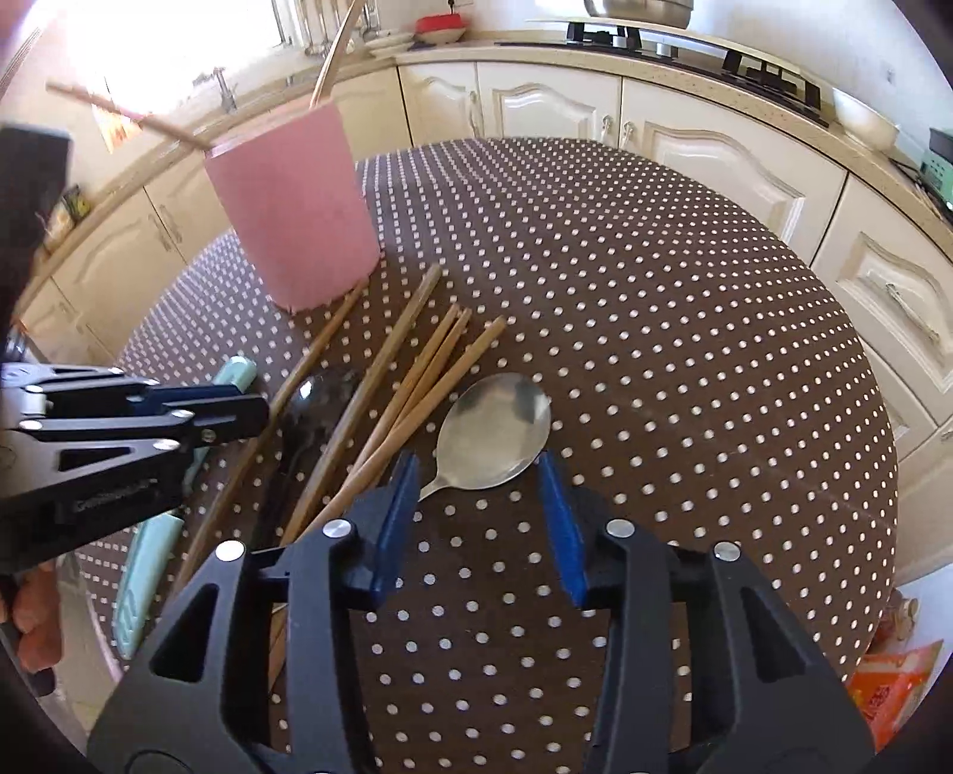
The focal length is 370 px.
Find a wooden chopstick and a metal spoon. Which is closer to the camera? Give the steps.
Wooden chopstick: pixel (203, 541), depth: about 11.4 cm
Metal spoon: pixel (494, 431), depth: about 14.2 cm
Compare the depths: 11.4 < 14.2
Answer: wooden chopstick
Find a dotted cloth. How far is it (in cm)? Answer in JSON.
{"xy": [706, 377], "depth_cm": 14.9}
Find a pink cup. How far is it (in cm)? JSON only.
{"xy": [286, 184], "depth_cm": 14.2}
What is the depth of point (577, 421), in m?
0.144
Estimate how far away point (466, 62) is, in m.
0.684
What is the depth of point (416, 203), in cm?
26.6
